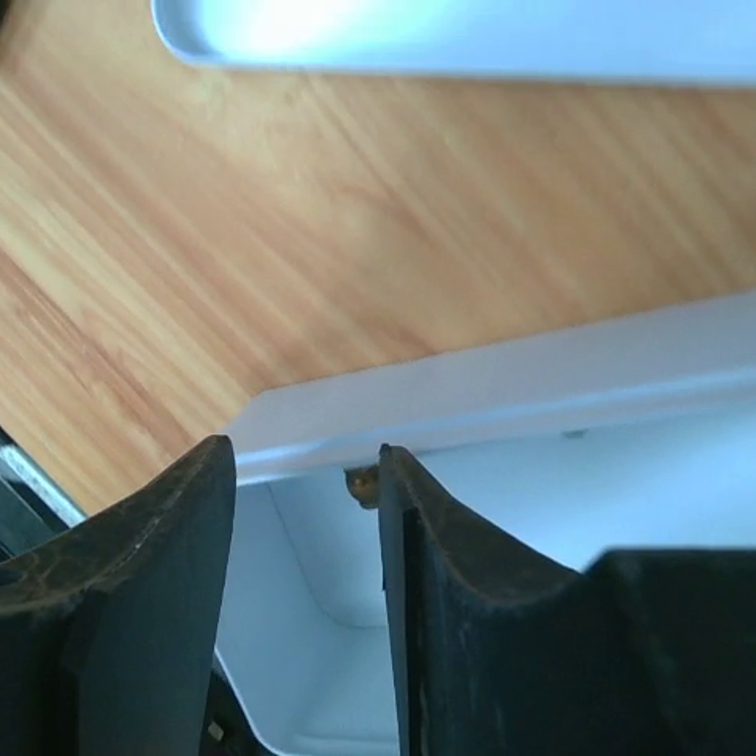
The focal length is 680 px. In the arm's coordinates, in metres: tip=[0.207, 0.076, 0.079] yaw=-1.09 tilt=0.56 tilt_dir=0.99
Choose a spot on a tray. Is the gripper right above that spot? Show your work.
Tray: at (646, 380)
Going straight down, the gripper lands at: (379, 349)
Offset right in the image ~ 0.068 m
Offset up in the image ~ 0.019 m, after correcting for the viewing angle (in raw pixels, the point is below the landing spot)
Image right, in the arm's axes = (cos(yaw), sin(yaw)) = (cos(-1.09), sin(-1.09)) = (0.462, -0.887)
Image up, in the arm's axes = (-sin(yaw), cos(yaw)) = (0.887, 0.462)
Move = offset right * image right + offset up * image up = 0.068 * (0.462, -0.887) + 0.019 * (0.887, 0.462) = (0.048, -0.052) m
New position = tip + move = (0.207, 0.076) + (0.048, -0.052) = (0.255, 0.024) m
Length of the move = sqrt(0.048**2 + (-0.052)**2) = 0.071 m
Lined up (within 0.02 m)? 0.071 >= 0.02, so no
